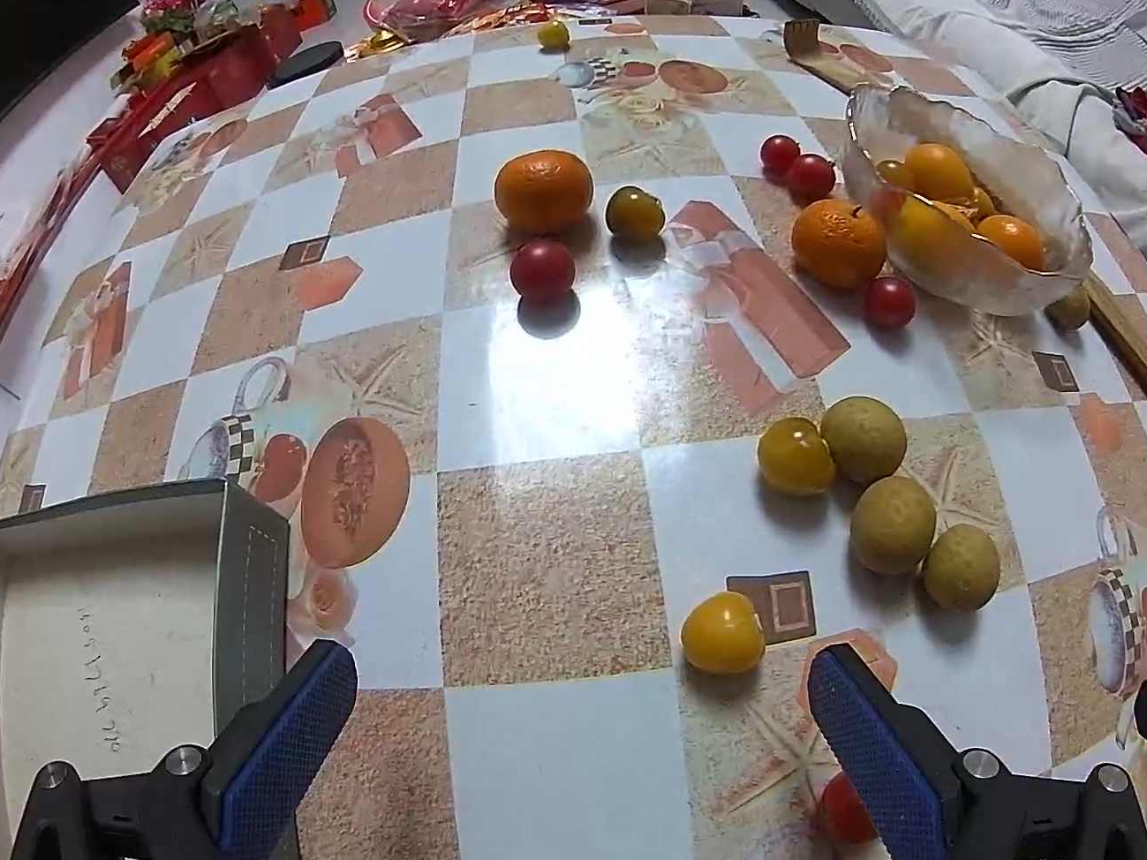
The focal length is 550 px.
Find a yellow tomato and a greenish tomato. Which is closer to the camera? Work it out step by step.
Yellow tomato: at (721, 632), depth ≈ 12.8 cm
Greenish tomato: at (633, 211), depth ≈ 18.5 cm
Compare the depths: 12.8 < 18.5
Answer: yellow tomato
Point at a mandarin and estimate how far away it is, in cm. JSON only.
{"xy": [542, 190], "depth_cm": 18.2}
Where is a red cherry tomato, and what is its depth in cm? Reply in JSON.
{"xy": [542, 271], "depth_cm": 17.7}
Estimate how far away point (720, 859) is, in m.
0.119
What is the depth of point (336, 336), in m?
0.195
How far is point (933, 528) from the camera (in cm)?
12.8
